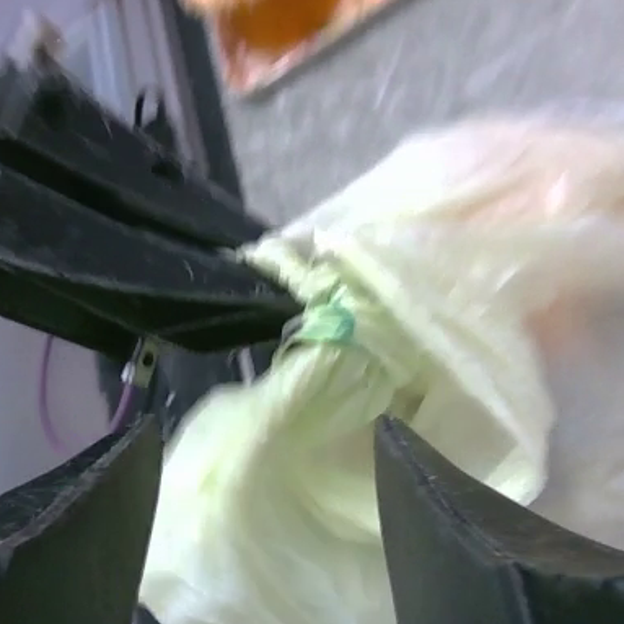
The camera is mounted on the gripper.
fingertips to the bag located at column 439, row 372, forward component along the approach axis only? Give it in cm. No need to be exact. 3cm more.
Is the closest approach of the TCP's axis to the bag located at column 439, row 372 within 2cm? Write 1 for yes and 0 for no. 0
